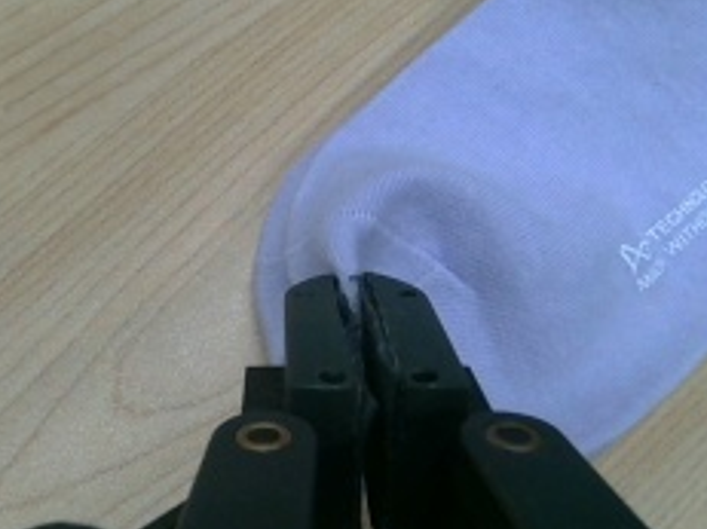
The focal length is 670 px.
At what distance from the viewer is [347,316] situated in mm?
99

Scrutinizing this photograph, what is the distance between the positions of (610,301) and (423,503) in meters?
0.07

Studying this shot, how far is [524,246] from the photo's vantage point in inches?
4.83

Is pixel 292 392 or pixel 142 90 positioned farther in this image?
pixel 142 90

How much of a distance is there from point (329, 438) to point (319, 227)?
0.05 metres

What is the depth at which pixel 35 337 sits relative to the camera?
121 millimetres

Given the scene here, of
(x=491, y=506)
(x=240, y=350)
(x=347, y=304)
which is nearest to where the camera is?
(x=491, y=506)

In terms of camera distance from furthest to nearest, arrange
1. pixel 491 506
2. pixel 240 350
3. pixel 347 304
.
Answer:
pixel 240 350 > pixel 347 304 > pixel 491 506

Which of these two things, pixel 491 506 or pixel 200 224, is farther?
pixel 200 224

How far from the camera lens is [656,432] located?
131 millimetres

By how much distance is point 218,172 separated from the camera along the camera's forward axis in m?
0.14

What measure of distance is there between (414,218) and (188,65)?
66mm

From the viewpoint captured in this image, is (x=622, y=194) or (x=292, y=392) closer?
(x=292, y=392)

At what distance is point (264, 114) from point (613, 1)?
8.5 centimetres

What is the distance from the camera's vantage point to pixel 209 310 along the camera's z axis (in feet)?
0.42

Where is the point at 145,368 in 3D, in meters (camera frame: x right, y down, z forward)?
(-0.040, 0.020, 0.123)

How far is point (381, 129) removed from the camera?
136 millimetres

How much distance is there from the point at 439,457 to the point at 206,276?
7.0cm

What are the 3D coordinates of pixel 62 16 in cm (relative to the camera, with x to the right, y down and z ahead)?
(-6.6, -5.6, 14.7)

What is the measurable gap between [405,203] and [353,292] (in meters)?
0.02

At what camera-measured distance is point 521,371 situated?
118 millimetres

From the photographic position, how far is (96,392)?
0.393 ft

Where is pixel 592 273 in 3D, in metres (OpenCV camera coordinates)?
(0.043, 0.002, 0.126)
